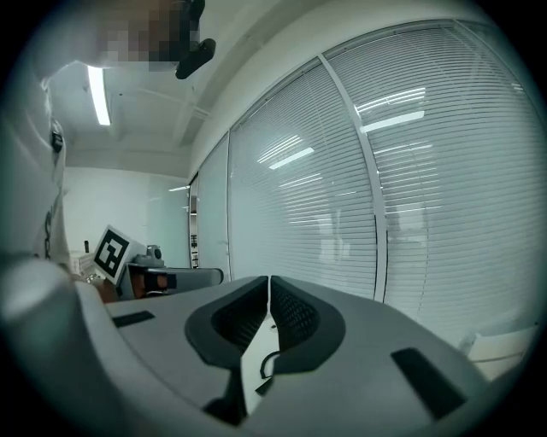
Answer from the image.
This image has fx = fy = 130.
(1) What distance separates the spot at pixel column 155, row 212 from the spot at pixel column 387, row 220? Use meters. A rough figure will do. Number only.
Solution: 3.29
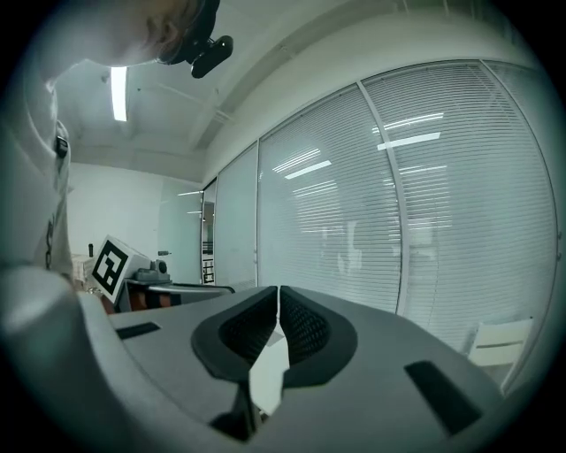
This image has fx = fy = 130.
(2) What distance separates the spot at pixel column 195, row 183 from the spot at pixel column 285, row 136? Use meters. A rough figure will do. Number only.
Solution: 2.53
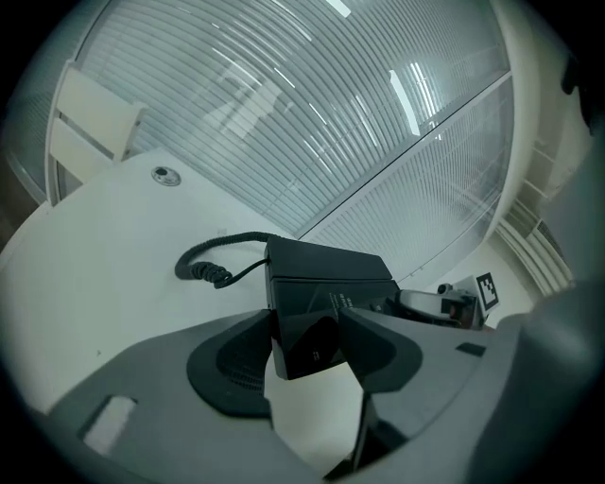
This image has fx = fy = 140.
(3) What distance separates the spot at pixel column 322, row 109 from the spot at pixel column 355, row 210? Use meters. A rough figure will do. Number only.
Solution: 0.36
